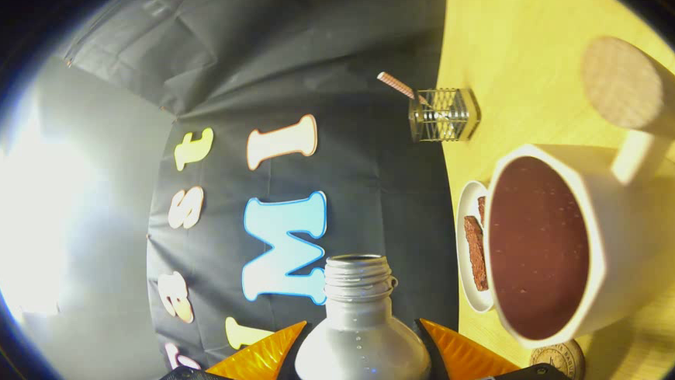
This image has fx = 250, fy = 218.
**Give the depth of the uncapped bottle @ (363, 367) relative to the camera.**
72 millimeters.

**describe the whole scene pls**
The view is rotated, with a yellow tabletop on the right and a black backdrop with colourful cut-out letters on the left. On the table are a white pot of brown liquid with a wooden-ended handle, a white dish with brown pieces, a small wire-mesh holder and a round wooden item. Orange gripper fingers hold an uncapped pale bottle at the bottom, and a bright light glares at the far left.

**How far apart, point to point, are point (199, 364) and the uncapped bottle @ (363, 367)?**
1079 millimeters.

**Less than 330 millimeters between the lens and point (397, 109)?**
No.

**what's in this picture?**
A wrist camera view, turned sideways, of a gripper with orange fingers holding a grey-white open bottle near a white pot of brown liquid on a yellow surface.

**Identify the one closer to the camera: point (324, 92) or point (352, 200).**
Point (352, 200).

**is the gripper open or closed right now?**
Closed around a bottle.

